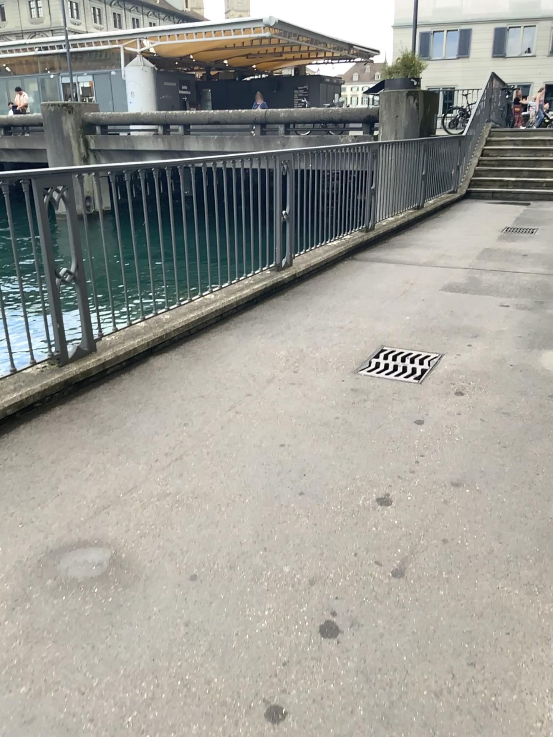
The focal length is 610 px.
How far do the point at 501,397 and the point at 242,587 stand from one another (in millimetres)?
1913

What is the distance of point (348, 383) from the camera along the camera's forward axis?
3.44m

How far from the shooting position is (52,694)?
1541 millimetres

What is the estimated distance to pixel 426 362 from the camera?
3729 millimetres

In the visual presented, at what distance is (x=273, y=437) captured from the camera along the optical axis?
2.82 m

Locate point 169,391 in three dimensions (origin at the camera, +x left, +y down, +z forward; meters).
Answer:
(0.57, 0.17, 3.34)

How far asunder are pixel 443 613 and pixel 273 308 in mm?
3338

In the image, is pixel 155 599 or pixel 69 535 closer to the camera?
pixel 155 599

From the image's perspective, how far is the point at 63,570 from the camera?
197 centimetres

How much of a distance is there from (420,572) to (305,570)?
364mm

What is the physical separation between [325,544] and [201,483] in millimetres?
607

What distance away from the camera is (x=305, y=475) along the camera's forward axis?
251cm

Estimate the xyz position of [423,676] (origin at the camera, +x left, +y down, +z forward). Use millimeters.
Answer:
(-378, 807, 1568)

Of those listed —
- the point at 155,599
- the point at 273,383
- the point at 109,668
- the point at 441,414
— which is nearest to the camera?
the point at 109,668

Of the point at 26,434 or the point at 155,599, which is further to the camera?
the point at 26,434

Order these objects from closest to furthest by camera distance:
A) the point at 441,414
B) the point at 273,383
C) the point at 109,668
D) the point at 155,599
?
the point at 109,668, the point at 155,599, the point at 441,414, the point at 273,383

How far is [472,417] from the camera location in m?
3.00

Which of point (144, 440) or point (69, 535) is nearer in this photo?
point (69, 535)

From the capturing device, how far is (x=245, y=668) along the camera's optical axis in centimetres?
161

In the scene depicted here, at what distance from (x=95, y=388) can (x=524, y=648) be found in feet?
8.14

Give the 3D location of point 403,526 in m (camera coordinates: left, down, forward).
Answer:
(-0.45, 0.59, 2.17)

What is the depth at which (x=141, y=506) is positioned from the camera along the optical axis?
90.5 inches

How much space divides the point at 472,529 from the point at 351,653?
72 centimetres
